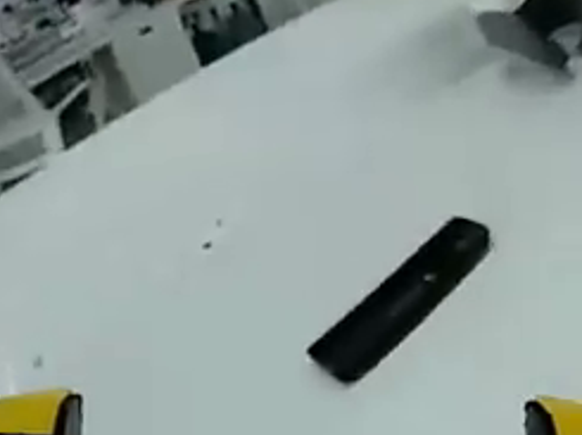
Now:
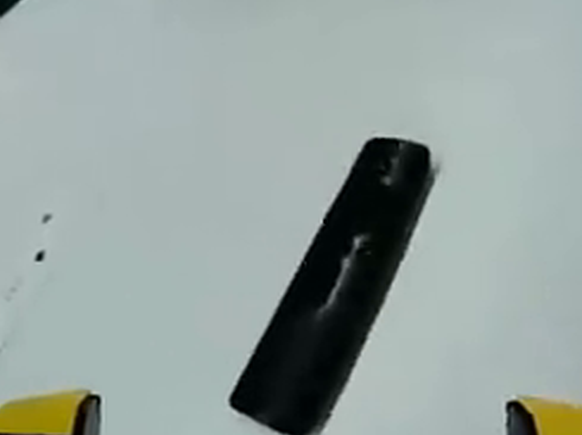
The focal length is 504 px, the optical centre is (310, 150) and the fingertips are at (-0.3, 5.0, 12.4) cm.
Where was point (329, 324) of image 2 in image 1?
[391, 321]
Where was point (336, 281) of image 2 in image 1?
[404, 296]
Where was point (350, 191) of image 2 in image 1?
[431, 246]
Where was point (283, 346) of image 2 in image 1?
[355, 326]
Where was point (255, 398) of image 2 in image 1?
[326, 353]
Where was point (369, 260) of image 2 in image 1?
[429, 289]
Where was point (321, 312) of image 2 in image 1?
[389, 313]
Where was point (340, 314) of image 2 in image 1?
[401, 317]
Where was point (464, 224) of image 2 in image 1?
[509, 284]
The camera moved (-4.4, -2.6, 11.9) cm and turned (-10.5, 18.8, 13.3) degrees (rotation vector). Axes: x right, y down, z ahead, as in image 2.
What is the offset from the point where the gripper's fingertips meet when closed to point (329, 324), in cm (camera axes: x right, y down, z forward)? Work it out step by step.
Same point in image 1: (391, 321)
Lens distortion: small
Corrected for the turn = (391, 321) rotated by (10.5, -18.8, -13.3) degrees = (250, 219)
Disparity in y = 219 - 324 = -105 px
Pixels from centre = 219 - 150 = 69 px
Depth = (focal length * move down - pixels from centre * move ahead) / disparity = (504 * (-2.6) - 69 * 11.9) / (-105) = (-1310.4 - 821.1) / (-105) = -2131.5 / (-105) = 20.3 cm
Right of the camera ~ 0.8 cm
Down from the camera ~ 7.3 cm
From the fingertips = (right, down, depth) - fingertips = (0.8, 7.3, 20.3) - (-0.3, 5.0, 12.4) = (1.1, 2.3, 7.9) cm
If I closed now, would that point be between the fingertips? no
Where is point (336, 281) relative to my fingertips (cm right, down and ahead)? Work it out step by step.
Same point in image 1: (404, 296)
Lens distortion: small
Corrected for the turn = (404, 296) rotated by (10.5, -18.8, -13.3) degrees = (257, 193)
Disparity in y = 193 - 281 = -88 px
Pixels from centre = 193 - 150 = 43 px
Depth = (focal length * move down - pixels from centre * move ahead) / disparity = (504 * (-2.6) - 43 * 11.9) / (-88) = (-1310.4 - 511.7) / (-88) = -1822.1 / (-88) = 20.7 cm
Right of the camera = (x - centre x) * depth / focal length = (336 - 310) * 20.7 / 504 = 1.1 cm
Down from the camera = (y - centre y) * depth / focal length = (281 - 150) * 20.7 / 504 = 5.4 cm
From the fingertips = (right, down, depth) - fingertips = (1.1, 5.4, 20.7) - (-0.3, 5.0, 12.4) = (1.4, 0.4, 8.3) cm
If I closed now, would that point be between the fingertips? no
